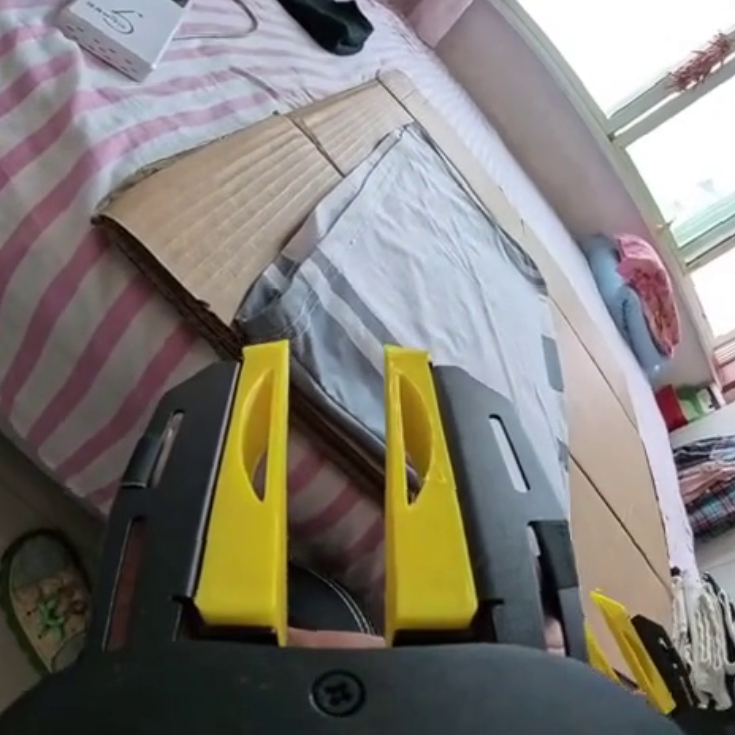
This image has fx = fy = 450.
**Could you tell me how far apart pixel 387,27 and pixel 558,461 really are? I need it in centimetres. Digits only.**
140.2

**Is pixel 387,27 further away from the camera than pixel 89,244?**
Yes

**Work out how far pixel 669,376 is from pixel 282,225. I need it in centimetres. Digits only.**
318.0

